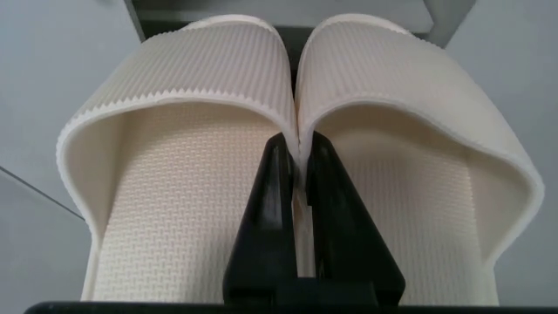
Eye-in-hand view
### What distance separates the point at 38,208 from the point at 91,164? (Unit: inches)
about 11.9 in

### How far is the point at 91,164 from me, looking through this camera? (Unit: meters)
about 0.189 m

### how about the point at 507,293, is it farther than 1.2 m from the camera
no

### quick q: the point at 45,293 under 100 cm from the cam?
yes

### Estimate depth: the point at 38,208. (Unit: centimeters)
about 39.7 cm

